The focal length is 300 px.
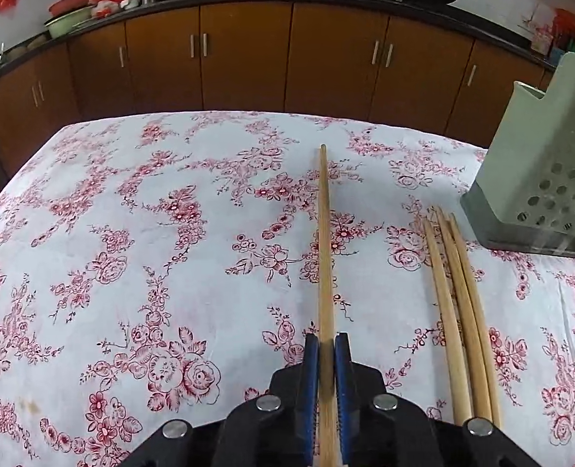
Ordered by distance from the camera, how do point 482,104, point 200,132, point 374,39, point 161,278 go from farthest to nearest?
1. point 482,104
2. point 374,39
3. point 200,132
4. point 161,278

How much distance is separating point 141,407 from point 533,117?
0.804ft

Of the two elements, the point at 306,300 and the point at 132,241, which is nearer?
the point at 306,300

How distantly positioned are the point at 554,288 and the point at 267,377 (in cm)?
19.9

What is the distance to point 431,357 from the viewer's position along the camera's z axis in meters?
0.12

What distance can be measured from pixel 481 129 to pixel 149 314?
156.2 cm

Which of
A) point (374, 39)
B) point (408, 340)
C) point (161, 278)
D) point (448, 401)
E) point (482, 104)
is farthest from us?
point (482, 104)

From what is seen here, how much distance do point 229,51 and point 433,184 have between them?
3.991 feet

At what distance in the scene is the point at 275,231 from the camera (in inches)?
6.92

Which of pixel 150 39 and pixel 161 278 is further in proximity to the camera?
pixel 150 39

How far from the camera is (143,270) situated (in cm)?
15.3

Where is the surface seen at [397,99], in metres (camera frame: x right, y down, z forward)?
(0.465, -0.606, 1.194)

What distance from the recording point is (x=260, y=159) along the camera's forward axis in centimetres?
22.5

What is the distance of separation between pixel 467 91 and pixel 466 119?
15.1 cm

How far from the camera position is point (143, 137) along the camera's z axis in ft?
0.84

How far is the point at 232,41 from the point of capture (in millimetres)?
1076

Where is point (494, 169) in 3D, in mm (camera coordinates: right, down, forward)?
(136, -47, 166)

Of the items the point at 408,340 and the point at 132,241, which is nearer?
the point at 408,340

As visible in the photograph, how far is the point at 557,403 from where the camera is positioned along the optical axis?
9.4cm

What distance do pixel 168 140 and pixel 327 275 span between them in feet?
0.63

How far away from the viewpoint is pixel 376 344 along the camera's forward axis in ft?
0.42

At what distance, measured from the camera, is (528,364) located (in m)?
0.11

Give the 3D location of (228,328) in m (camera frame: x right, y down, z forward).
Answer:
(-0.028, 0.042, 0.132)
